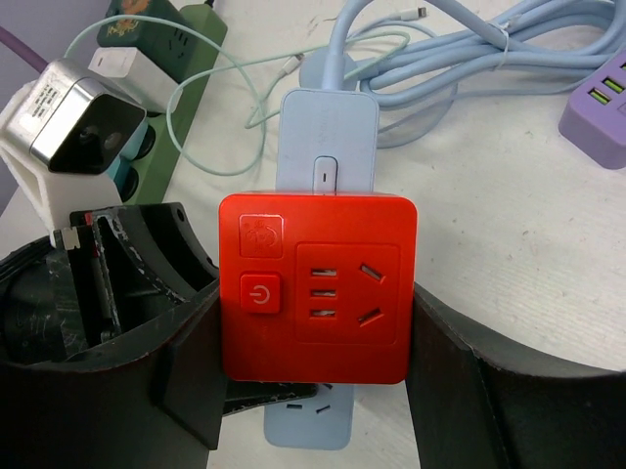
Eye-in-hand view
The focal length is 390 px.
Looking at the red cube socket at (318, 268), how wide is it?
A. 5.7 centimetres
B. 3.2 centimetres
A
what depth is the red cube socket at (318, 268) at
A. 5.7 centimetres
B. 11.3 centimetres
B
